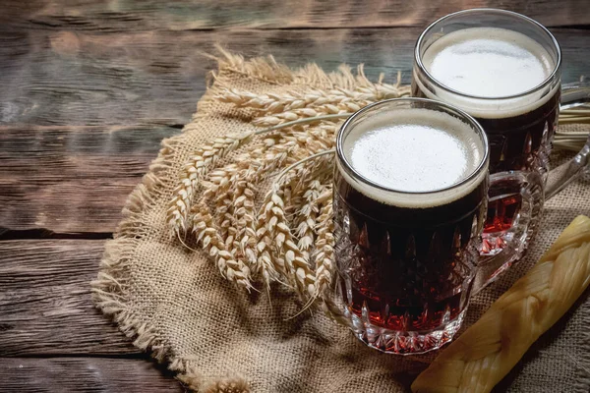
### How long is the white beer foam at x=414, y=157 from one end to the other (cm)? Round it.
It's about 8 cm long.

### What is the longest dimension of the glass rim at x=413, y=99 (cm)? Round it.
It measures roughly 9 cm.

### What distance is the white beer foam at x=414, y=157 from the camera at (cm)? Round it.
74 cm or so.

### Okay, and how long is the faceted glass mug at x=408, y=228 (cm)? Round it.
around 15 cm

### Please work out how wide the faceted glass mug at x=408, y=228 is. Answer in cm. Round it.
Close to 9 cm.

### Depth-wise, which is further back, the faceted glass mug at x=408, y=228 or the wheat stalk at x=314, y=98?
That would be the wheat stalk.

